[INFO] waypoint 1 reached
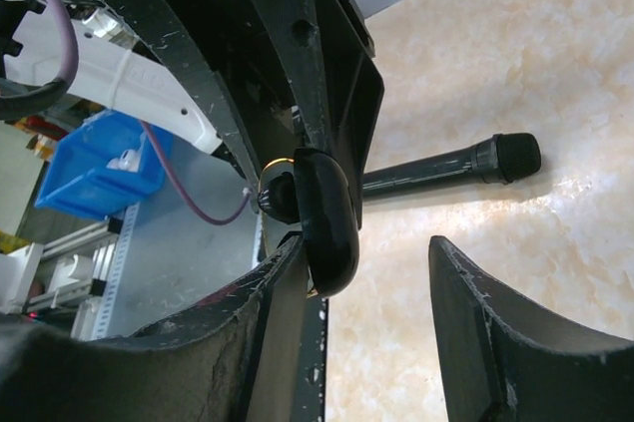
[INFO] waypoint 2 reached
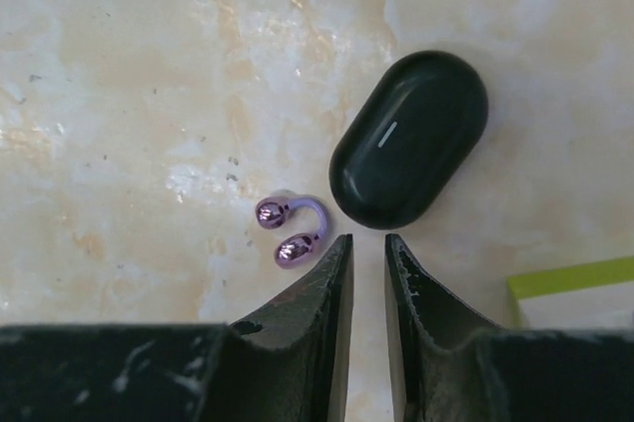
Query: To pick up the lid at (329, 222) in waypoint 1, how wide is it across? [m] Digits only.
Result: 0.019
